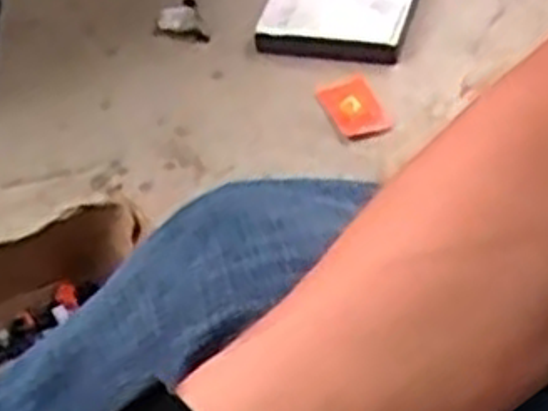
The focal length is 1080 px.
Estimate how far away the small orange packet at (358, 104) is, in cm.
108.5
